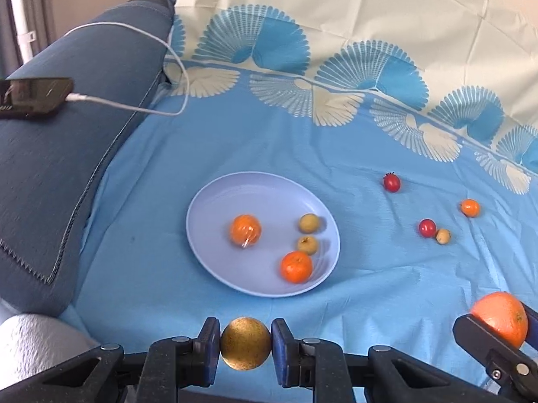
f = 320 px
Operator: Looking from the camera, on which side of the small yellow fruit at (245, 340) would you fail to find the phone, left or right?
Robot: right
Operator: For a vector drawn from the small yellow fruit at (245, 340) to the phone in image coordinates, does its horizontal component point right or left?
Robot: left
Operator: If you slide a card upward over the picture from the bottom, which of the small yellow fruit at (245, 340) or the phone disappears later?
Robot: the phone
